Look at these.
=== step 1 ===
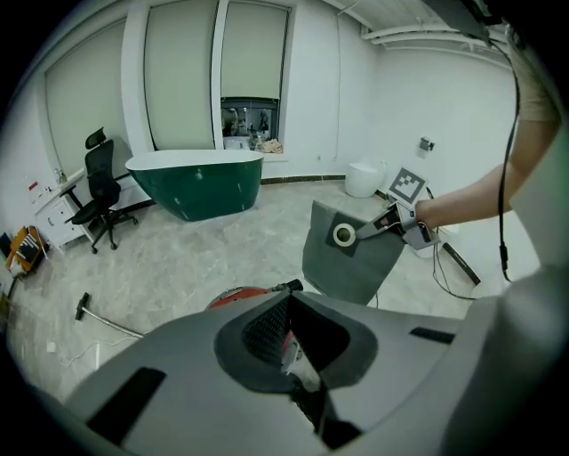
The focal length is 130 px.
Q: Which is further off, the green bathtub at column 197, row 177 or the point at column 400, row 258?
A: point at column 400, row 258
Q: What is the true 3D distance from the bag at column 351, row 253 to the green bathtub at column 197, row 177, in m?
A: 1.10
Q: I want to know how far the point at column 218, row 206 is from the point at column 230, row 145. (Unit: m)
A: 0.96
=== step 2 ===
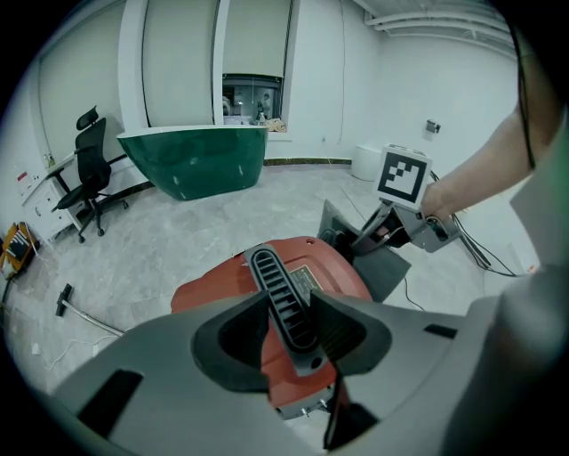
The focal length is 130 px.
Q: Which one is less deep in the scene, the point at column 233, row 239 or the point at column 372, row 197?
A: point at column 233, row 239
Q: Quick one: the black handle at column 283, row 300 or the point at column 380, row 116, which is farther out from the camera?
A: point at column 380, row 116
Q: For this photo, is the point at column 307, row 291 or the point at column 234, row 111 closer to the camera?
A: point at column 307, row 291
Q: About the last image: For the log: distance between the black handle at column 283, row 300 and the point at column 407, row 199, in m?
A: 0.18
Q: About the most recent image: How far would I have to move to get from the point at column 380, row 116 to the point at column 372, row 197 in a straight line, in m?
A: 1.53
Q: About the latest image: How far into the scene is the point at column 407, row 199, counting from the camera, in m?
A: 0.13
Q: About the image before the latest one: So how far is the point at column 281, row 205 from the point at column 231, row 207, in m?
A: 0.54
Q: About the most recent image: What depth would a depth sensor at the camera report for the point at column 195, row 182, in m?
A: 0.90
